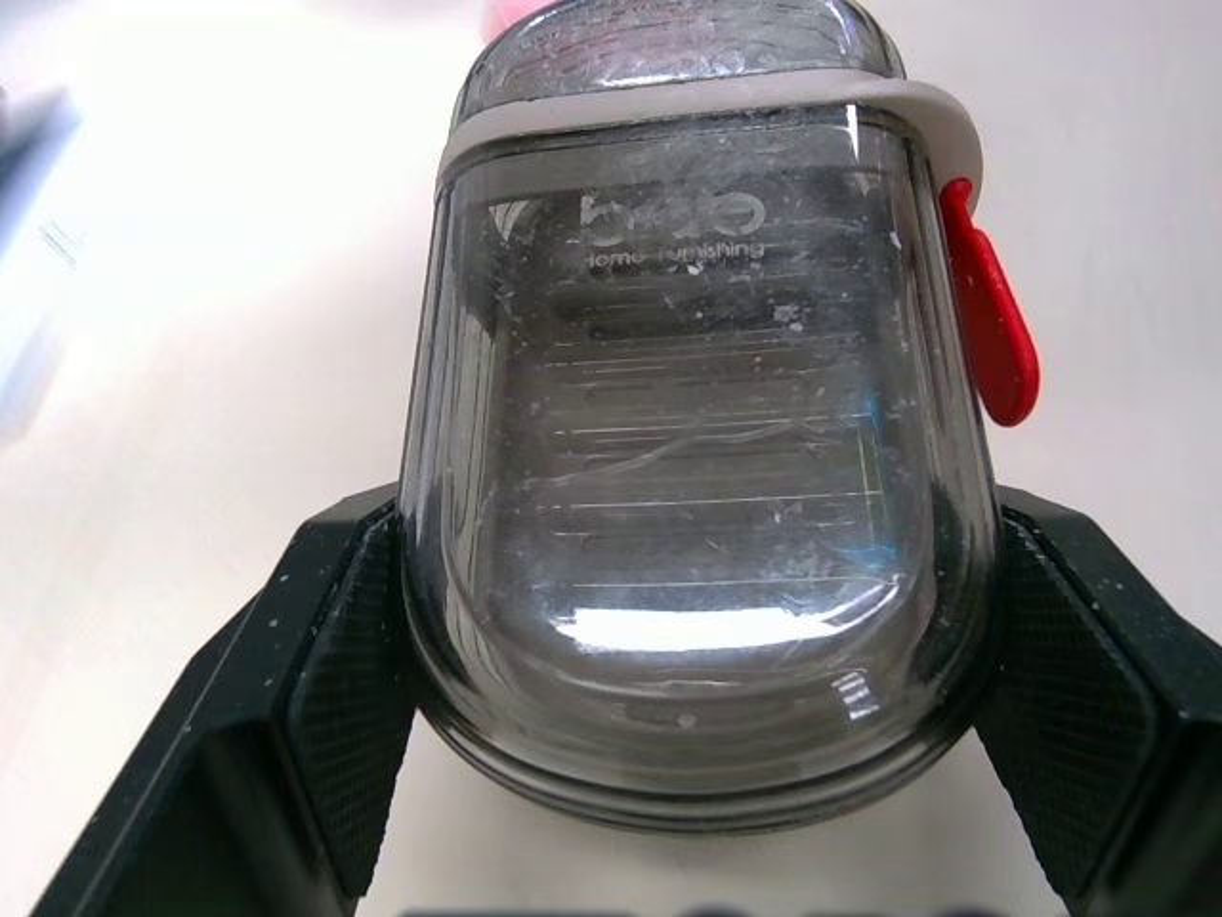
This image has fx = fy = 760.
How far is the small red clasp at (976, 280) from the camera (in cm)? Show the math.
True span ~ 3.1 cm
Edges: (946, 187), (1023, 419)
Span in pixels = sqrt((1023 - 946)**2 + (419 - 187)**2) = 244 px
Distance from the camera = focal length * true span / span in pixels = 760 * 3.1 / 244 = 9.7 cm
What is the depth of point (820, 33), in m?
0.091
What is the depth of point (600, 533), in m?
0.078
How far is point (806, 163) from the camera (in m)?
0.085
